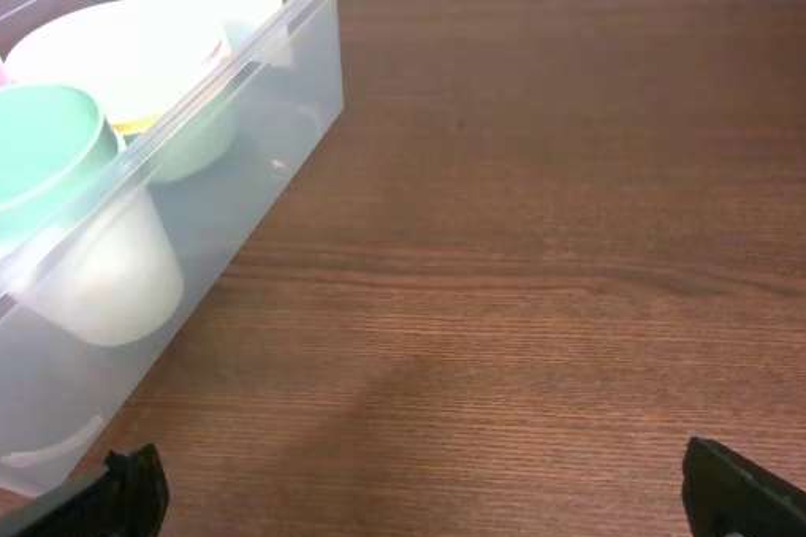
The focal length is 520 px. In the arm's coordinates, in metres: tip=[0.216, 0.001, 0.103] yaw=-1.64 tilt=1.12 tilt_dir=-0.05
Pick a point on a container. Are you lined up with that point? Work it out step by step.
Container: at (21, 388)
Where the gripper would land if lowered straight down: below the picture
Error right in the picture ≈ -0.141 m
Error up in the picture ≈ 0.050 m
Picture right, in the arm's axes = (cos(yaw), sin(yaw)) = (cos(-1.64), sin(-1.64)) = (-0.069, -0.998)
Picture up, in the arm's axes = (-sin(yaw), cos(yaw)) = (0.998, -0.069)
Move = error right × picture right + error up × picture up = -0.141 × (-0.069, -0.998) + 0.050 × (0.998, -0.069) = (0.060, 0.137) m
New position = tip + move = (0.216, 0.001) + (0.060, 0.137) = (0.276, 0.138) m
Length of the move = √(0.060² + 0.137²) = 0.150 m
Lined up (within 0.02 m)? 0.150 ≥ 0.02, so no
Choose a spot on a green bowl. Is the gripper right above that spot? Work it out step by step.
Green bowl: at (16, 148)
Where the gripper would land if lowered straight down: below the picture
Error right in the picture ≈ -0.166 m
Error up in the picture ≈ 0.142 m
Picture right, in the arm's axes = (cos(yaw), sin(yaw)) = (cos(-1.64), sin(-1.64)) = (-0.069, -0.998)
Picture up, in the arm's axes = (-sin(yaw), cos(yaw)) = (0.998, -0.069)
Move = error right × picture right + error up × picture up = -0.166 × (-0.069, -0.998) + 0.142 × (0.998, -0.069) = (0.153, 0.156) m
New position = tip + move = (0.216, 0.001) + (0.153, 0.156) = (0.369, 0.157) m
Length of the move = √(0.153² + 0.156²) = 0.219 m
Lined up (within 0.02 m)? 0.219 ≥ 0.02, so no
